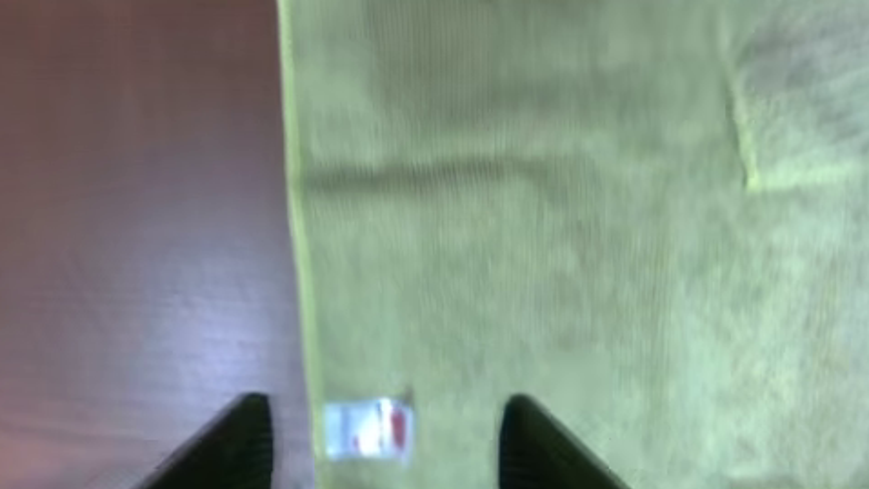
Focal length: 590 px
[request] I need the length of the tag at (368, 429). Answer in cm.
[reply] 3.5
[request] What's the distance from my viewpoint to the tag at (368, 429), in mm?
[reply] 231
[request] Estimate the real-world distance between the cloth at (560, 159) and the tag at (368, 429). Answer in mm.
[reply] 127
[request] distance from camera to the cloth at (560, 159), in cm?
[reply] 21.3
